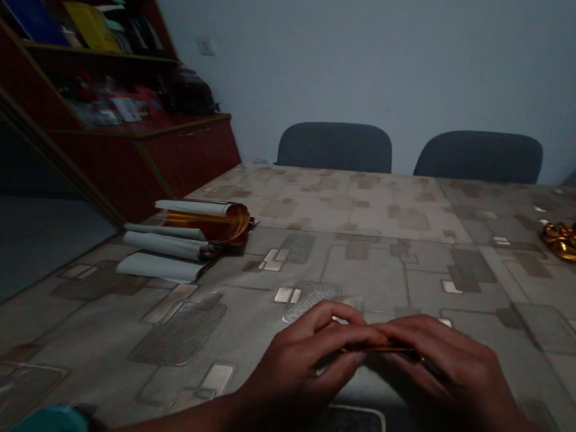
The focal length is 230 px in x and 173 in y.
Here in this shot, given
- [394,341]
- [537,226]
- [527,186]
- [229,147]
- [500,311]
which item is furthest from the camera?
[229,147]

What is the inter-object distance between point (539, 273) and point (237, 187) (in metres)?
0.691

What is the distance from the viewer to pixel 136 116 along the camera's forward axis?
141.3cm

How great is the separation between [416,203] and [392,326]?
1.446 ft

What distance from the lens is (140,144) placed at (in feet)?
4.127

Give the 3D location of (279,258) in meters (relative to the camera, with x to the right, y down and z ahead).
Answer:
(-0.010, 0.093, 0.386)

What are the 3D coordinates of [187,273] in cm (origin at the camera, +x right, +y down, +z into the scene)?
(-13.9, 11.2, 37.4)

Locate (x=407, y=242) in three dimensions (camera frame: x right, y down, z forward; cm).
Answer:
(22.1, 6.6, 38.3)

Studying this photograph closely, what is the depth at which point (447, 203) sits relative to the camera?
1.613ft

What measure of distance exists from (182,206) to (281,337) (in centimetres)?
32.5

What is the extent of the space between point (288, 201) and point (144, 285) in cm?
32.8

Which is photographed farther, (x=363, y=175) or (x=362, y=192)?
(x=363, y=175)

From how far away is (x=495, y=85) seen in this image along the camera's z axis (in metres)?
0.895

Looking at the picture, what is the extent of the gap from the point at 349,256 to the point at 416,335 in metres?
0.217

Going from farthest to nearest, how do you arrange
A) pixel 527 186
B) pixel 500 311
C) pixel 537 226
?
1. pixel 527 186
2. pixel 537 226
3. pixel 500 311

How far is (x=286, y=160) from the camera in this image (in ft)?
2.650

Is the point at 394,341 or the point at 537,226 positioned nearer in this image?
the point at 394,341

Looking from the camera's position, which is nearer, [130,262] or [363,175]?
[130,262]

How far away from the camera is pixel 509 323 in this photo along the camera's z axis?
0.741 ft

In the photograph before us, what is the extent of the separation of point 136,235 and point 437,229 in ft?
1.696

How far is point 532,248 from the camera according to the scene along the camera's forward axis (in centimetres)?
32.8

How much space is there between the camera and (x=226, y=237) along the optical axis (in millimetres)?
432

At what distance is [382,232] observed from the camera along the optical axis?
1.374ft
